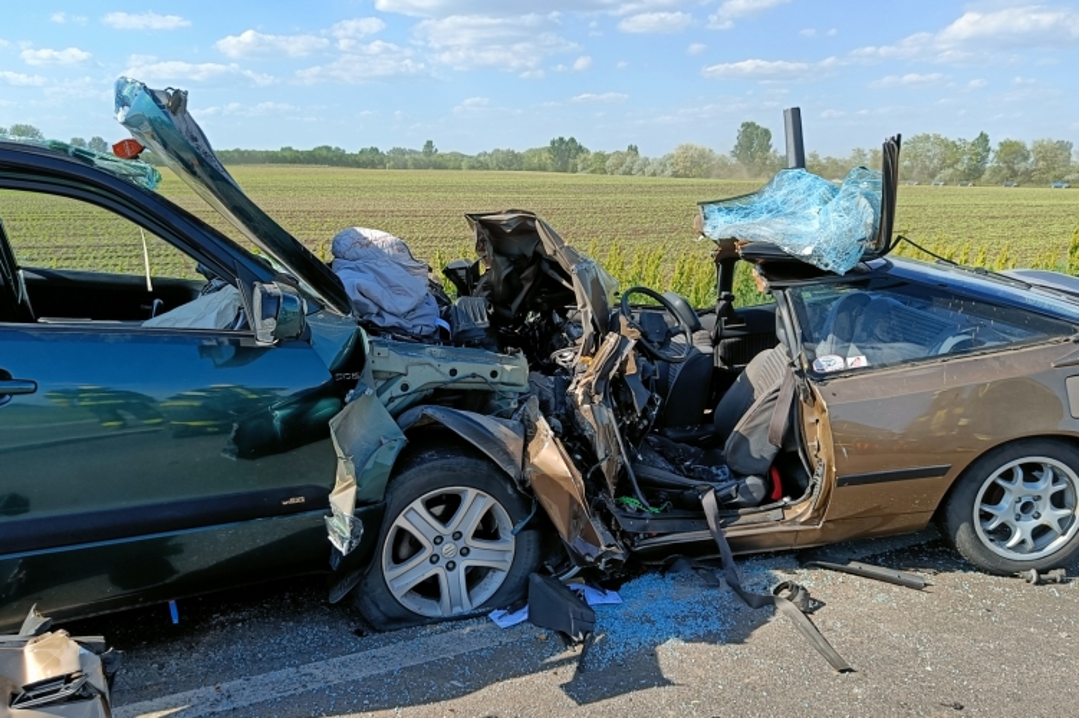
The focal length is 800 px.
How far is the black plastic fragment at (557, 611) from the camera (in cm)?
334.8
